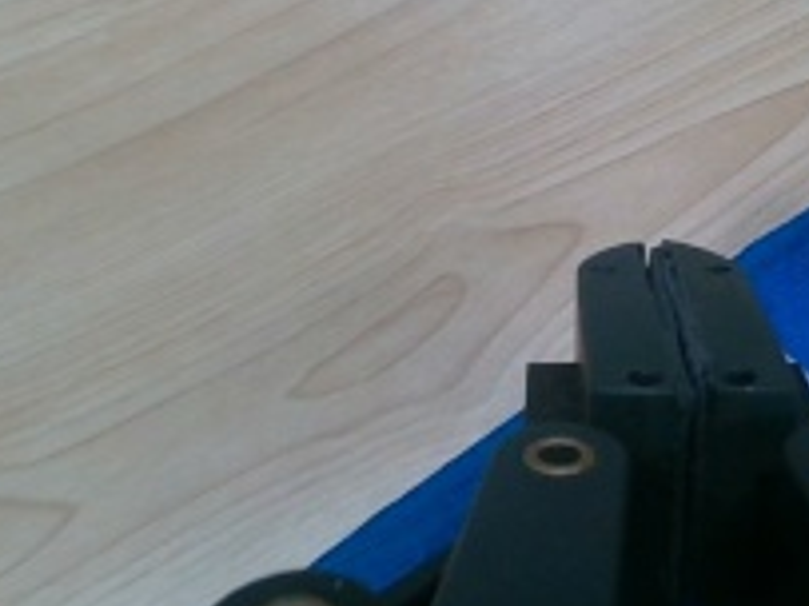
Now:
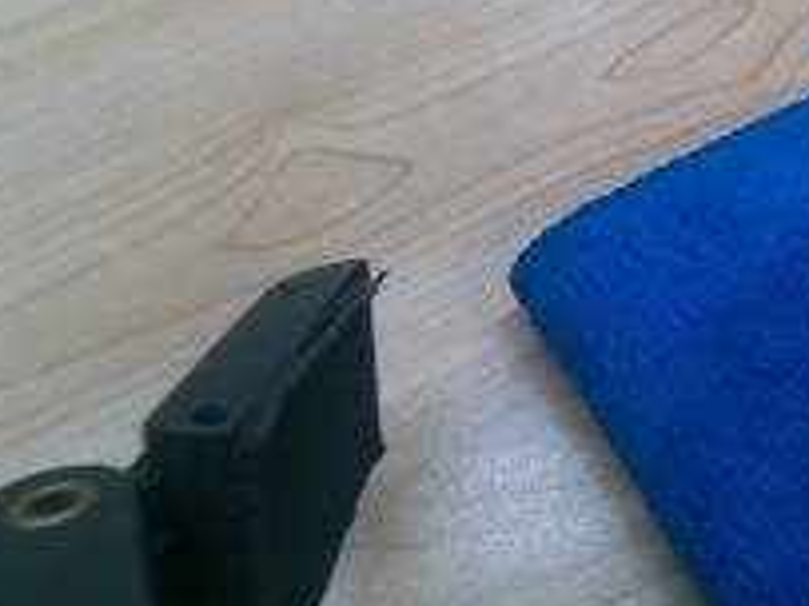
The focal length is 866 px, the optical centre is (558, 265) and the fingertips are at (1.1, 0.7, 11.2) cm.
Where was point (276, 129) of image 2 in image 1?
out of view
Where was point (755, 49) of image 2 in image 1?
[457, 351]
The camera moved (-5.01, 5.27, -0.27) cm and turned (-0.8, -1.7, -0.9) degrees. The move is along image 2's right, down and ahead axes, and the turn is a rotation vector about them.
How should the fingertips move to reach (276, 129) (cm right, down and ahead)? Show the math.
Same point in image 1: out of view, so can't triangulate
Depth ≈ 14.4 cm
Right of the camera = (x - centre x) * depth / focal length = (276 - 558) * 14.4 / 866 = -4.7 cm
Down from the camera = (y - centre y) * depth / focal length = (129 - 265) * 14.4 / 866 = -2.3 cm
From the fingertips = (right, down, depth) - fingertips = (-4.7, -2.3, 14.4) - (1.1, 0.7, 11.2) = (-5.8, -3.0, 3.2) cm
Between the fingers? no
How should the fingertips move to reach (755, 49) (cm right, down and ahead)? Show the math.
Same point in image 1: (457, 351)
Lens distortion: small
With the camera's turn undone = (457, 351) rotated by (0.8, 1.7, 0.9) degrees = (482, 337)
Parallax in y = 337 - 49 = 288 px
Pixels from centre = 337 - 265 = 72 px
Depth = (focal length * move down - pixels from centre * move ahead) / parallax = (866 * 5.27 - 72 * (-0.27)) / 288 = (4563.82 - (-19.44)) / 288 = 4583.26 / 288 = 15.9 cm
Right of the camera = (x - centre x) * depth / focal length = (755 - 558) * 15.9 / 866 = 3.6 cm
Down from the camera = (y - centre y) * depth / focal length = (49 - 265) * 15.9 / 866 = -4.0 cm
From the fingertips = (right, down, depth) - fingertips = (3.6, -4.0, 15.9) - (1.1, 0.7, 11.2) = (2.5, -4.7, 4.7) cm
Between the fingers? no
